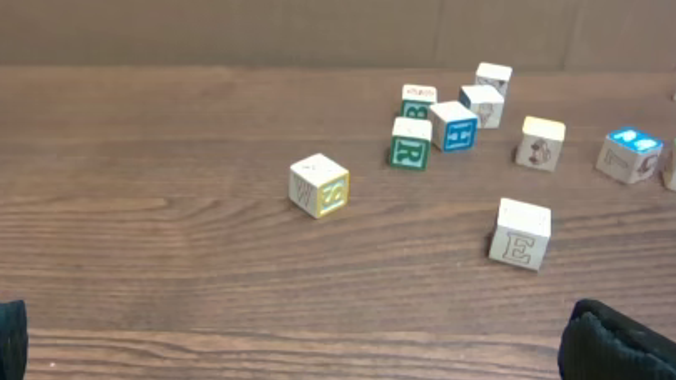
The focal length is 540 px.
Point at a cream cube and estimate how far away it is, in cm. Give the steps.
Position in the image: (539, 150)
Edges: (535, 167), (547, 120)
Apparent span = sqrt((547 - 535)^2 + (167 - 120)^2) = 49 px
Physical span: about 3.9 cm
Distance = focal length * physical span / apparent span = 540 * 3.9 / 49 = 43.0 cm
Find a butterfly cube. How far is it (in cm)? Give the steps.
Position in the image: (628, 160)
Edges: (604, 145), (656, 167)
Apparent span = sqrt((656 - 604)^2 + (167 - 145)^2) = 56 px
Physical span: about 4.2 cm
Distance = focal length * physical span / apparent span = 540 * 4.2 / 56 = 40.5 cm
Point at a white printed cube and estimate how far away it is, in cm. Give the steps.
Position in the image: (524, 219)
Edges: (514, 263), (529, 203)
Apparent span = sqrt((529 - 514)^2 + (263 - 203)^2) = 62 px
Physical span: about 3.9 cm
Distance = focal length * physical span / apparent span = 540 * 3.9 / 62 = 34.0 cm
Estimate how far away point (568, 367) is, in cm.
9.2
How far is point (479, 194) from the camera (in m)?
0.412
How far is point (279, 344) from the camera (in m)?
0.293
